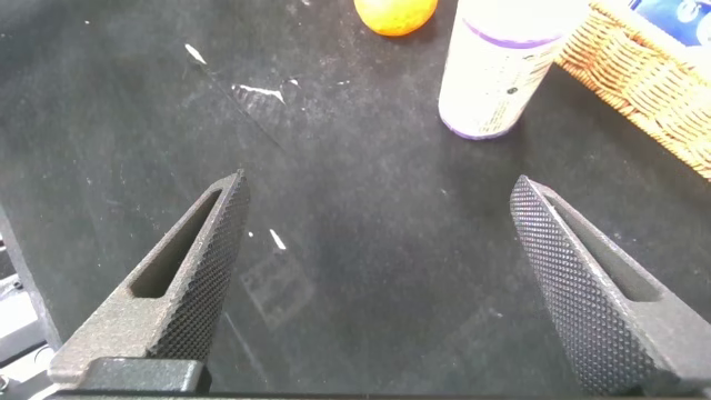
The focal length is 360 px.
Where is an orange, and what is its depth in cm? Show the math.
Pixel: (398, 18)
Endpoints: (361, 18), (429, 18)
Size in the image = 429 - 361 = 68 px
Physical size ≈ 5.7 cm
Depth = focal length * physical size / size in the image = 360 * 5.7 / 68 = 30.2 cm
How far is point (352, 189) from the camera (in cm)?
29.0
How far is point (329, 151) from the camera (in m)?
0.302
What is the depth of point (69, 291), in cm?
30.4
